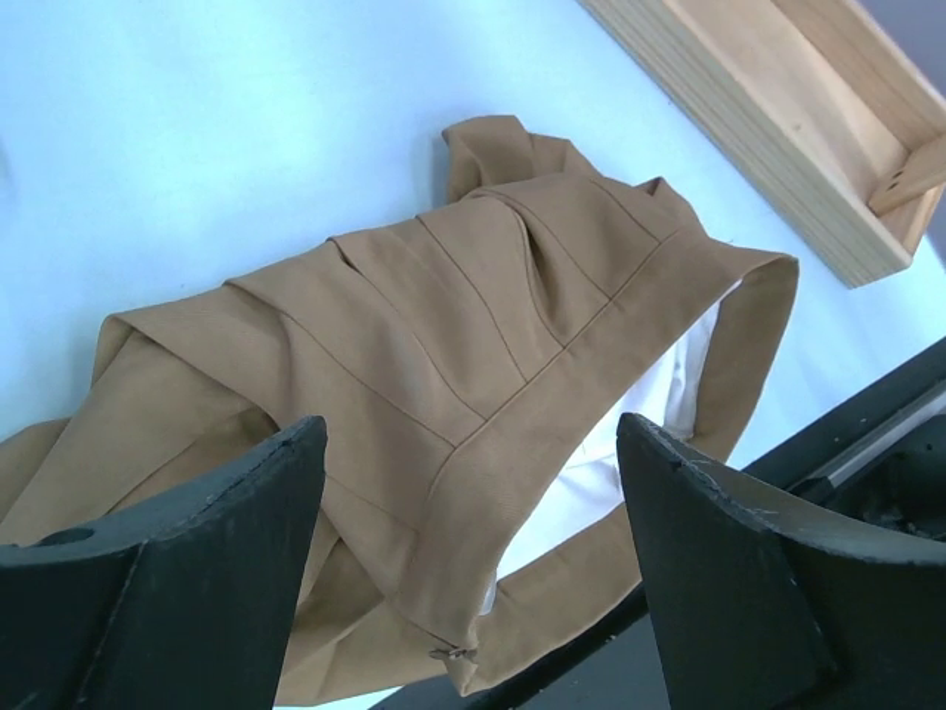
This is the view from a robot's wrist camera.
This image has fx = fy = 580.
(1) Side offset from my fingertips to the fabric seen at (461, 339) (centimetres)?
Solution: Left 0.6 cm
(2) From the tips of the fingers, how far forward along the approach axis is the fabric seen at (461, 339)?
a: 4.9 cm
b: 10.6 cm
Solution: b
